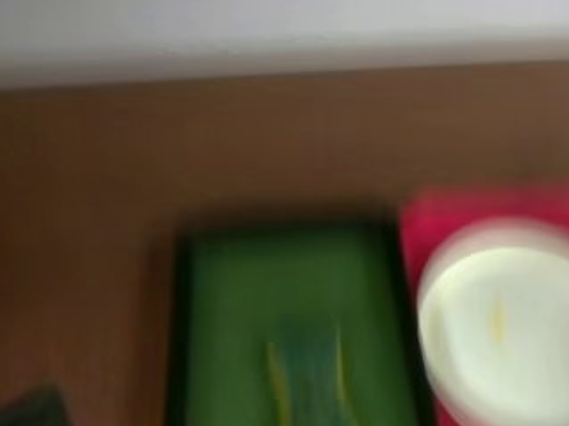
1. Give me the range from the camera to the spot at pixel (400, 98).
Approximately 0.64 m.
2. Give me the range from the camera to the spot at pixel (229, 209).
Approximately 0.56 m.
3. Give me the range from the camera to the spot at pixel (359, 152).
Approximately 0.59 m.
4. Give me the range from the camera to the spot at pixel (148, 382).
Approximately 0.46 m.
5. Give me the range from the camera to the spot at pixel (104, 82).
Approximately 0.67 m.
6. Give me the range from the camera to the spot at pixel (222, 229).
Approximately 0.54 m.
